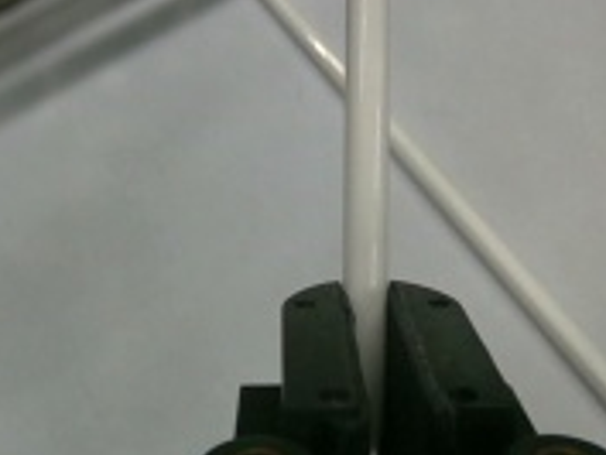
### What depth does the camera see the spot at pixel (x=487, y=244) at (mm)? Tell me briefly.
Looks like 194 mm.

### which of the spot at pixel (x=511, y=241) and the spot at pixel (x=326, y=354) does the camera see from farther away
Answer in a sentence.
The spot at pixel (x=511, y=241) is farther.

### Work out how far the spot at pixel (x=323, y=25) is from the spot at pixel (x=487, y=244). Use mm. Tell me briefly.
About 72 mm apart.

### Looking at this photo, what's the depth of the spot at pixel (x=323, y=25) (mm)? Answer in a sentence.
The camera is 202 mm from the spot at pixel (x=323, y=25).

